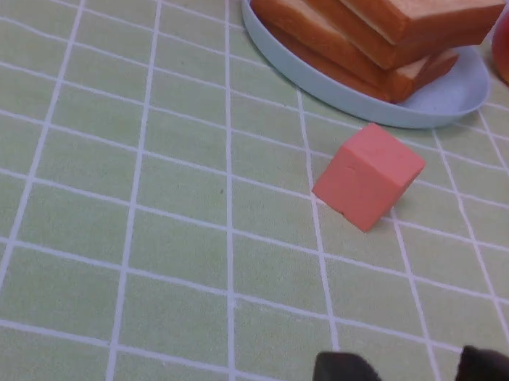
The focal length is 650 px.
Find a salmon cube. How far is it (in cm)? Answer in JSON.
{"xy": [370, 174], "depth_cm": 33.4}
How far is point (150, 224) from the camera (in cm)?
30.8
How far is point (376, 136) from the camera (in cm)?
34.5
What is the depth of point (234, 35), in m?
0.47
